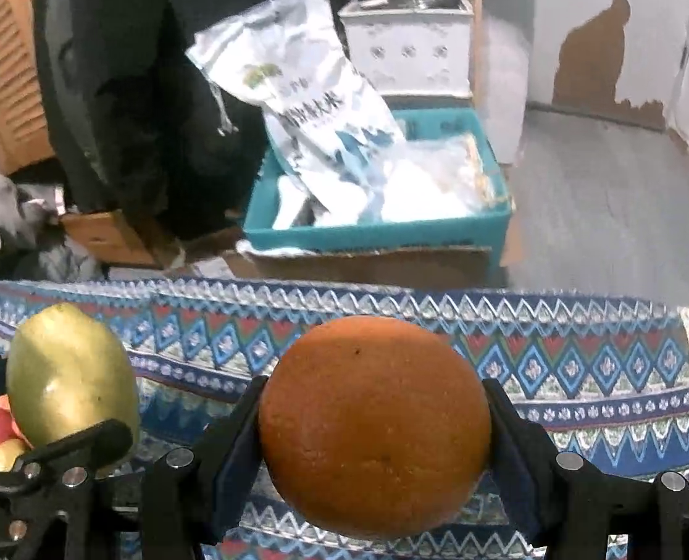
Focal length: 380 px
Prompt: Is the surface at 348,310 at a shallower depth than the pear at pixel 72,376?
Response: no

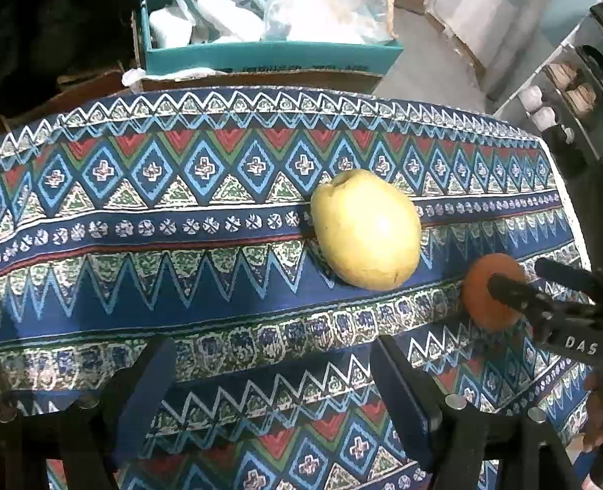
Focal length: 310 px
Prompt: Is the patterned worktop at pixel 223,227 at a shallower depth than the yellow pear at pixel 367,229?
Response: no

